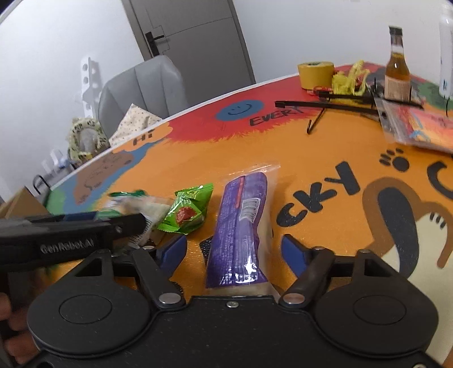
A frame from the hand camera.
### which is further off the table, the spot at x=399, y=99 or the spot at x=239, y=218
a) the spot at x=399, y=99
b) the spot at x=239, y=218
b) the spot at x=239, y=218

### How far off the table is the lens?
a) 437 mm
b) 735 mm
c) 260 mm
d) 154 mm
d) 154 mm

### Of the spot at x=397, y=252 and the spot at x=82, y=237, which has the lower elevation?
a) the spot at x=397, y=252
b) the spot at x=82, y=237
a) the spot at x=397, y=252

